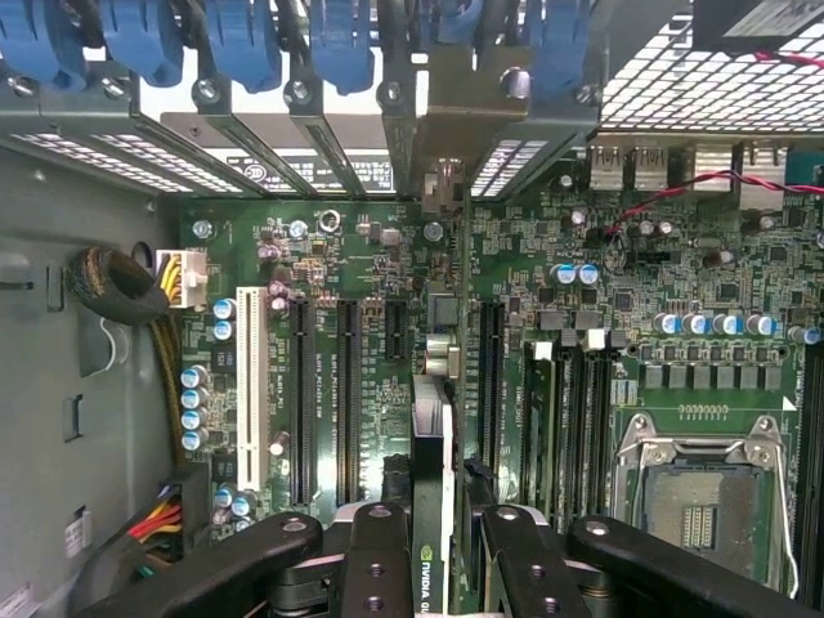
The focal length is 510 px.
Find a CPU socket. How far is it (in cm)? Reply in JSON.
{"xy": [701, 495], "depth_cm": 22.2}
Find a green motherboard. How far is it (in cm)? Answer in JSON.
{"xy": [335, 258], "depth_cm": 21.9}
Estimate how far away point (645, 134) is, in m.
0.18
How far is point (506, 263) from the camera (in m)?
0.22
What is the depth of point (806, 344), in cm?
22.0
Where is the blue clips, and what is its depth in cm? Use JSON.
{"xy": [243, 40], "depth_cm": 9.5}
